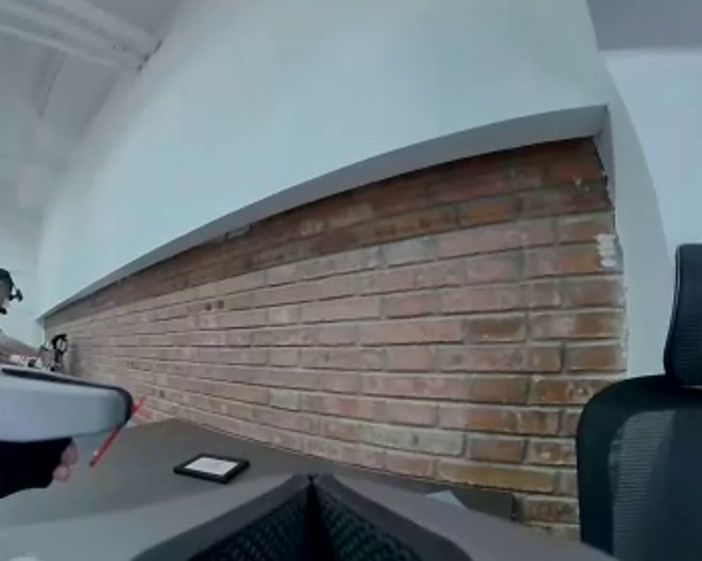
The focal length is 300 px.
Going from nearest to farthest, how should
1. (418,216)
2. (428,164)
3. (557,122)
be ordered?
(557,122) → (428,164) → (418,216)

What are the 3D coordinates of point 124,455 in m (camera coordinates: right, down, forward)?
(-0.620, 0.468, 0.609)

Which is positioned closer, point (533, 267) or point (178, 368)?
point (533, 267)

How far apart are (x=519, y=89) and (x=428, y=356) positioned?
1.702ft

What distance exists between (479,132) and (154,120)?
142.8 cm

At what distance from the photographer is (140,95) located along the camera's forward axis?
4.618 feet

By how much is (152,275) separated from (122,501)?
1089mm

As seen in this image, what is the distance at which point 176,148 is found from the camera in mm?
1024

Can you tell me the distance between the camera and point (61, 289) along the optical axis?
77.00 inches

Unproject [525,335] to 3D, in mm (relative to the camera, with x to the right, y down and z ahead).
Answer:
(326, 95, 528)

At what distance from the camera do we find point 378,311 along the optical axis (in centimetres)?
68.1

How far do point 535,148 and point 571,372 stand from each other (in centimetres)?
42.9

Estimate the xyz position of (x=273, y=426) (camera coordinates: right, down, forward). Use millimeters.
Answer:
(-217, 416, 781)

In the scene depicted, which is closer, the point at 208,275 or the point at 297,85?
the point at 297,85

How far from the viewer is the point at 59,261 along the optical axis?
2.12 meters

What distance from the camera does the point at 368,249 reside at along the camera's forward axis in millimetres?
714

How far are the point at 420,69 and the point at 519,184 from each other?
0.29 m

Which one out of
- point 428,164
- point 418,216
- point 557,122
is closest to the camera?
point 557,122

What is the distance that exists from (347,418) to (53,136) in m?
3.92

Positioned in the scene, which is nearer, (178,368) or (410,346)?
(410,346)

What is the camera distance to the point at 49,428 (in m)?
0.11

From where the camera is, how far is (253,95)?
812mm

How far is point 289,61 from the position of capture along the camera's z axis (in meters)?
0.75
